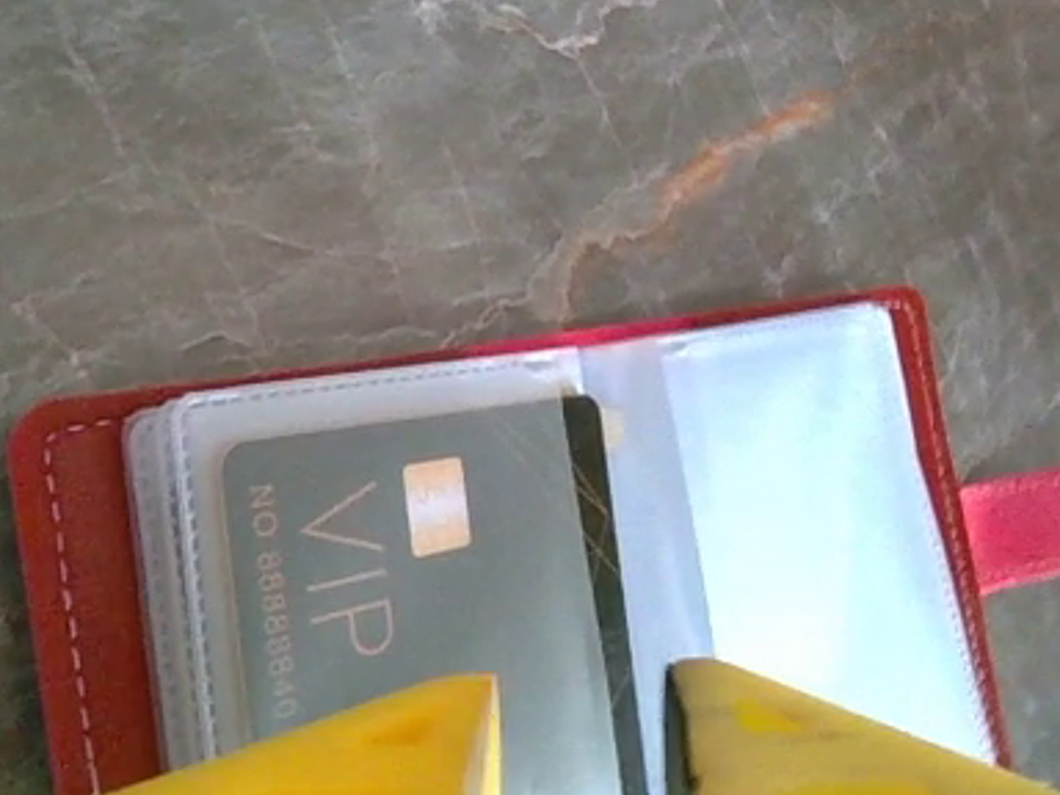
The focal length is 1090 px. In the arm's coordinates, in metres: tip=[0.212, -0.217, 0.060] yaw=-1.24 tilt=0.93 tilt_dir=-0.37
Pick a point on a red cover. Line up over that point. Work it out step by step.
Red cover: at (67, 470)
Where the gripper would land: (368, 684)
Offset right in the image ≈ -0.031 m
Offset up in the image ≈ 0.023 m
Image right, in the arm's axes = (cos(yaw), sin(yaw)) = (cos(-1.24), sin(-1.24)) = (0.325, -0.946)
Image up, in the arm's axes = (-sin(yaw), cos(yaw)) = (0.946, 0.325)
Move = offset right × image right + offset up × image up = -0.031 × (0.325, -0.946) + 0.023 × (0.946, 0.325) = (0.012, 0.037) m
Target = tip + move = (0.212, -0.217) + (0.012, 0.037) = (0.224, -0.180) m
Length of the move = √(0.012² + 0.037²) = 0.039 m
Lined up before the move (within 0.02 m)? 0.039 ≥ 0.02, so no
